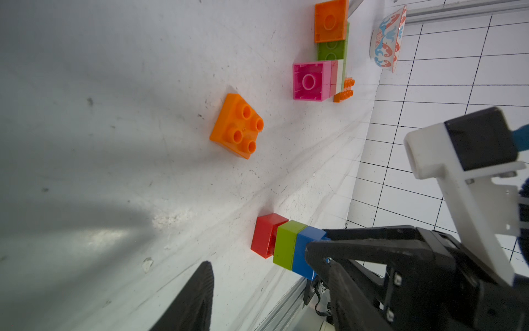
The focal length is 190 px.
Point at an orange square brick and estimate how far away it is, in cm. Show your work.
Location: (239, 124)
Edges: (229, 150), (248, 104)
Span in pixels = sqrt((248 - 229)**2 + (150 - 104)**2) = 50 px
Real span ~ 3.1 cm
Distance from the camera = focal length * real span / span in pixels = 190 * 3.1 / 50 = 11.8 cm
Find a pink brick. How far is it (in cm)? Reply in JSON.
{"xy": [311, 74], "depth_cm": 17.5}
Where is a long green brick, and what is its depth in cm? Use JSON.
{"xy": [289, 230], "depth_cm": 17.2}
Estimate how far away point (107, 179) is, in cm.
7.7
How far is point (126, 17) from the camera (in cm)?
7.1
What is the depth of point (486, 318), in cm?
9.3
